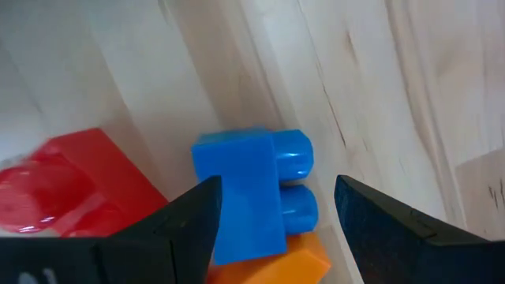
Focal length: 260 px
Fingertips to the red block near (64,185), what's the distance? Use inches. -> About 3.4 in.
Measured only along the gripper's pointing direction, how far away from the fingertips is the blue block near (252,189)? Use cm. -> About 0.8 cm.
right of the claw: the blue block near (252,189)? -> No.
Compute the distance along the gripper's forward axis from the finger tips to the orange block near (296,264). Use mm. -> About 7 mm.
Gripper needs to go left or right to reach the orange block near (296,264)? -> Right.
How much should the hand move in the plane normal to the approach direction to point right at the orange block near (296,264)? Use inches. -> 0.4 in right / 2.1 in down.
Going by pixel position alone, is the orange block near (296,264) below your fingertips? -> Yes.
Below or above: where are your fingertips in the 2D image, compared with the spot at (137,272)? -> Above.
